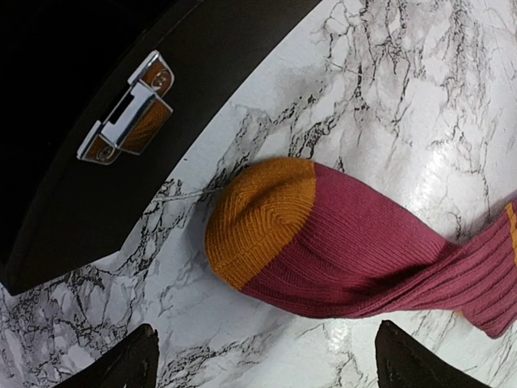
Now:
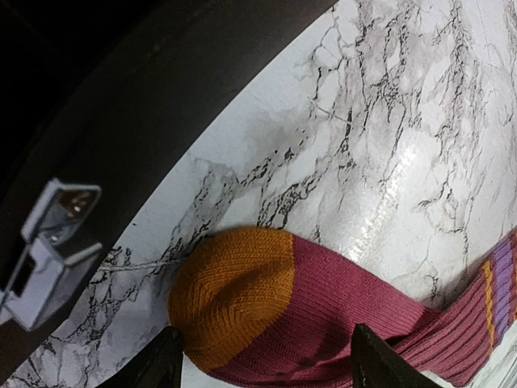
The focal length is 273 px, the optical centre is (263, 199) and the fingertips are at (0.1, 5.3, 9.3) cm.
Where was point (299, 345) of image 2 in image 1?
[325, 250]
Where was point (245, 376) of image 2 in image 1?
[278, 287]
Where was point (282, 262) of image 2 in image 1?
[305, 175]
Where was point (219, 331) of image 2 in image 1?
[252, 233]
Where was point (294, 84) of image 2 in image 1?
[311, 47]
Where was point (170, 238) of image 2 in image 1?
[215, 168]
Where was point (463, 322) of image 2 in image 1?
[488, 257]
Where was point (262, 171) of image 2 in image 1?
[290, 113]
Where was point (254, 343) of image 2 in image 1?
[283, 250]
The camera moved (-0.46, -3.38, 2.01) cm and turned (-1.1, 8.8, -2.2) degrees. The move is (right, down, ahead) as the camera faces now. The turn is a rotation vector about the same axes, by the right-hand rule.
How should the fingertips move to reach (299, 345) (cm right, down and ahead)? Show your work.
In image 1: (325, 250)
Lens distortion: too large to triangulate
Depth ≈ 9.8 cm
Right of the camera ≈ 1.4 cm
Down from the camera ≈ 5.8 cm
From the fingertips = (right, down, depth) - fingertips = (1.4, 5.8, 9.8) - (0.1, 5.3, 9.3) = (1.3, 0.5, 0.5) cm
Would the fingertips close on that exact spot? yes
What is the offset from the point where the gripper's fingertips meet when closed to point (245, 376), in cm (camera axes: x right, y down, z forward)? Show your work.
In image 1: (278, 287)
Lens distortion: too large to triangulate
Depth ≈ 9.7 cm
Right of the camera ≈ -0.7 cm
Down from the camera ≈ 7.3 cm
From the fingertips = (right, down, depth) - fingertips = (-0.7, 7.3, 9.7) - (0.1, 5.3, 9.3) = (-0.8, 2.0, 0.4) cm
Would the fingertips close on that exact spot? no
